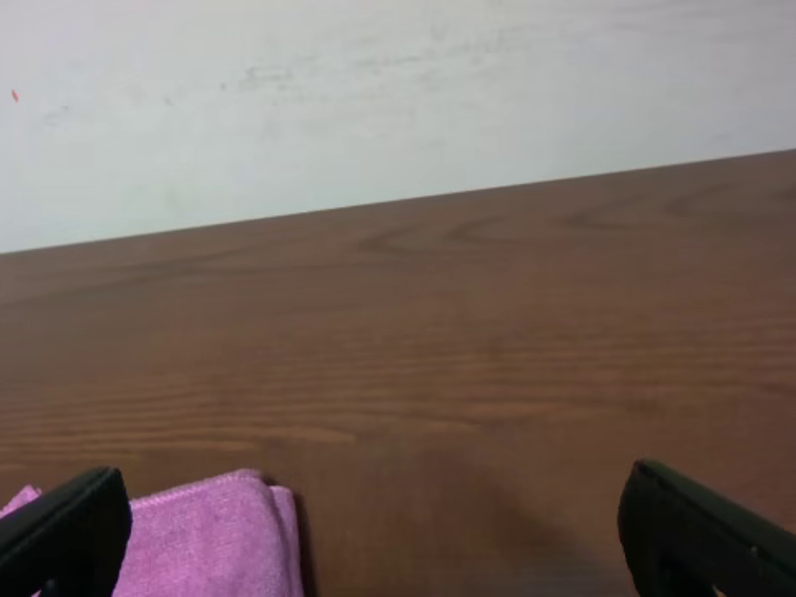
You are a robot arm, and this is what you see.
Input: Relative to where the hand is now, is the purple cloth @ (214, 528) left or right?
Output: left
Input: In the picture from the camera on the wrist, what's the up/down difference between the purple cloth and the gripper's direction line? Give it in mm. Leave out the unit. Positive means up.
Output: -130
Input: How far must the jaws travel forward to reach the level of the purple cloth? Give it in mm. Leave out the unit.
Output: 104
